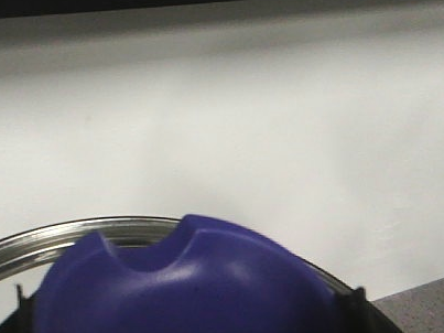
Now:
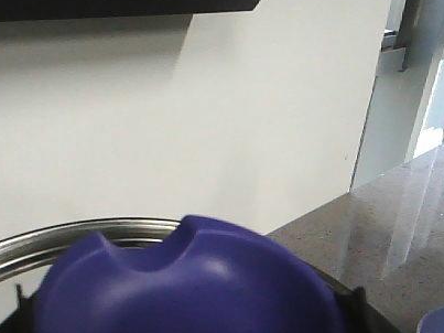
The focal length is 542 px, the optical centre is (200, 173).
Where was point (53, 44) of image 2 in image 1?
[395, 13]
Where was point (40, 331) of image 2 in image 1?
on the gripper
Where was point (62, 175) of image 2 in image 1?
[380, 145]
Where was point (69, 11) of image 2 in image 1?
out of view
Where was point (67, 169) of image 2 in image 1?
[386, 138]
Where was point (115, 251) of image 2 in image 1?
moved
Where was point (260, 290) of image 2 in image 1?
moved
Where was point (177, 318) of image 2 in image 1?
moved
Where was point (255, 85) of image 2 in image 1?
out of view
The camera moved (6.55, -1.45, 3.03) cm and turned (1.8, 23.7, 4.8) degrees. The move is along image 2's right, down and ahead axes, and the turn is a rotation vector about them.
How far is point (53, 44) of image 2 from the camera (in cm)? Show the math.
Same point in image 1: (395, 13)
Lens distortion: small
With the camera's turn undone = (395, 13) rotated by (-1.8, -23.7, -4.8) degrees = (150, 34)
Disparity in x = 150 − 53 = 97 px
Pixels from centre = 150 − 200 = -50 px
Depth = (focal length × move right − pixels from centre × move ahead) ÷ disparity = (542 × 6.55 − (-50) × 3.03) ÷ 97 = (3550.1 − (-151.5)) ÷ 97 = 3701.6 ÷ 97 = 38.2 cm
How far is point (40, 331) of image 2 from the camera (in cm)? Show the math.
Same point in image 1: it moves with the camera, so can't triangulate
Depth by eye ≈ 9.2 cm
